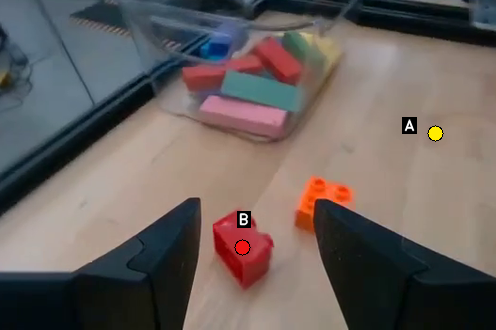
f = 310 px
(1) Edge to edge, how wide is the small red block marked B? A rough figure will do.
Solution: About 4 cm
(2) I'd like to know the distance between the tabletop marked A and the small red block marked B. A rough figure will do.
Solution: About 22 cm
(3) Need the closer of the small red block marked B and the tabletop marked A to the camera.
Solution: The small red block
